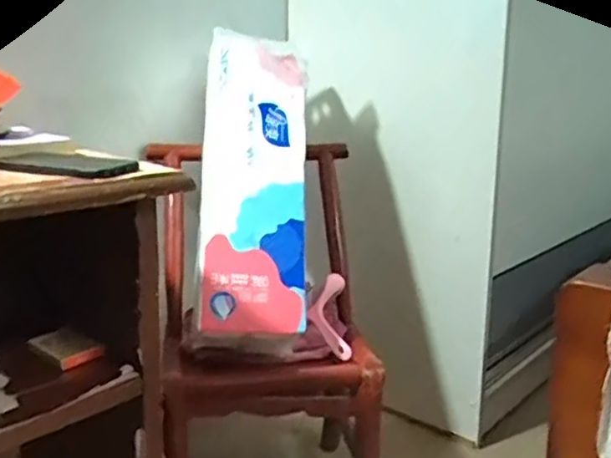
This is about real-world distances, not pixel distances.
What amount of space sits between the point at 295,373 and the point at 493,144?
21.72 inches

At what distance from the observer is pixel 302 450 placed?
1369mm

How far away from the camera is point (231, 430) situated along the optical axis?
135.7 centimetres

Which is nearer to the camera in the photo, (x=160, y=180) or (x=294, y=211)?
(x=160, y=180)

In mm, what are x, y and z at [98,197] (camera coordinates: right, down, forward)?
(-232, -35, 746)

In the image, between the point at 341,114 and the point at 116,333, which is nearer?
the point at 116,333

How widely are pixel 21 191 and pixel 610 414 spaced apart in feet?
2.862

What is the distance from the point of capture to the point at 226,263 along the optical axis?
43.05 inches

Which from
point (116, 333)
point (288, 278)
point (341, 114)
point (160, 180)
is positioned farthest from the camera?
point (341, 114)

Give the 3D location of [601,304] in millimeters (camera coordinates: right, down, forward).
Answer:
(452, 116, 999)

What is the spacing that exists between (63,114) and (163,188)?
1.690 feet

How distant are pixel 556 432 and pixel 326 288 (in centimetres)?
46.2

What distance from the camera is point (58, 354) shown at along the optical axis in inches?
36.19

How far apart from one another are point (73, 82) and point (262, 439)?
780mm

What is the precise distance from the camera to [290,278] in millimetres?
1102

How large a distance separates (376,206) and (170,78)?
1.670 feet

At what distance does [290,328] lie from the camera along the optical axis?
107.1 centimetres

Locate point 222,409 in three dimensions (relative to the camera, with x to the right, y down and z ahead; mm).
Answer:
(-144, 315, 1154)

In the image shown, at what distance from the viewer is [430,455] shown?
1427 millimetres

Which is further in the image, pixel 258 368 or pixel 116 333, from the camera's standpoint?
pixel 258 368

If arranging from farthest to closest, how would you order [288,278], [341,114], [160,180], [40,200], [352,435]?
[341,114] → [352,435] → [288,278] → [160,180] → [40,200]

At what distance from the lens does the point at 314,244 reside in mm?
1301

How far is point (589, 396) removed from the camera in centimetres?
100.7
